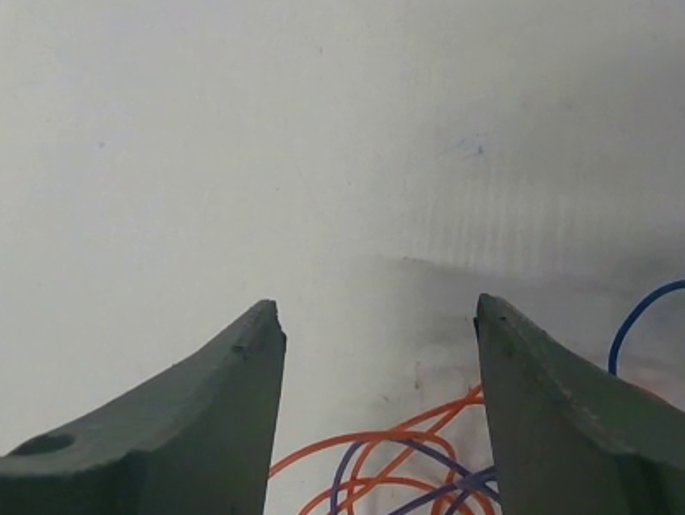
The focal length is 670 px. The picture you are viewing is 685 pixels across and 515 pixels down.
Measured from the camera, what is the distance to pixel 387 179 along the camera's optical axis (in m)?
0.20

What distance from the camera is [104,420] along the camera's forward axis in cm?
8.7

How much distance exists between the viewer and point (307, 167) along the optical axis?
22.1cm

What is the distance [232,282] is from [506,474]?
14.9cm

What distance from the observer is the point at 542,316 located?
17.1cm

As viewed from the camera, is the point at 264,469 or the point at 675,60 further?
the point at 675,60

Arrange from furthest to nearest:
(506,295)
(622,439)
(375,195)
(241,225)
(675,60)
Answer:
(241,225)
(375,195)
(506,295)
(675,60)
(622,439)

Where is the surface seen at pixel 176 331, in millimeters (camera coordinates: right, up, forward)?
(-65, -29, 266)

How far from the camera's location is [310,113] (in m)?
0.22

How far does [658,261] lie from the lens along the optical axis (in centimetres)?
15.2

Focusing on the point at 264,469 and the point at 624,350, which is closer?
the point at 264,469

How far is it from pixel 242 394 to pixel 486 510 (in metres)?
0.10

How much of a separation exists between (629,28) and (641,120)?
0.075 feet

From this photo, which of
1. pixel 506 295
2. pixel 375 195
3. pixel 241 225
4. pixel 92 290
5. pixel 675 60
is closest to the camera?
pixel 675 60

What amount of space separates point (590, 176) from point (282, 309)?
113 mm

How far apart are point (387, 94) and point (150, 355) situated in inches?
5.84

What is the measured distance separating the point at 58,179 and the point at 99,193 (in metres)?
0.04

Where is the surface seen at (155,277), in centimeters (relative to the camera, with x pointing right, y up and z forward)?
(-7.5, -0.8, 27.3)

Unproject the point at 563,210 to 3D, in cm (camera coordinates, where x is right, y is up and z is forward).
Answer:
(5.7, 1.2, 16.7)

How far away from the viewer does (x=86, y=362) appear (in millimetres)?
306

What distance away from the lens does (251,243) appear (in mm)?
239

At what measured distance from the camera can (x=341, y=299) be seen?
0.699ft

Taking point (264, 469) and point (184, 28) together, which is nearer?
point (264, 469)
